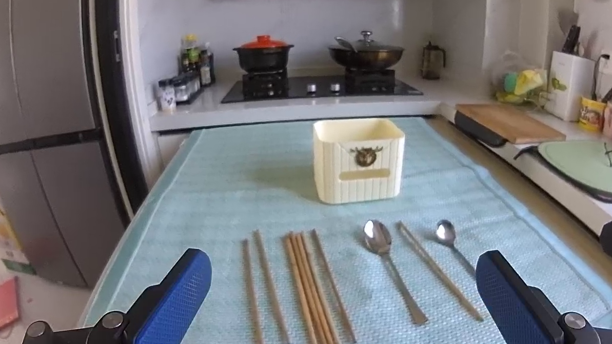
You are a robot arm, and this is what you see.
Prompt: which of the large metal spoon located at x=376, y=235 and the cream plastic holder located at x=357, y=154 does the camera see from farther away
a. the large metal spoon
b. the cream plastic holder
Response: b

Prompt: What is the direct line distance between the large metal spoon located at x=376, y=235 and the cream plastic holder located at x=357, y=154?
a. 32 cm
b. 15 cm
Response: b

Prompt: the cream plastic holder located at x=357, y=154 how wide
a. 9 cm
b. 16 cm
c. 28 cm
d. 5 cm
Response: b

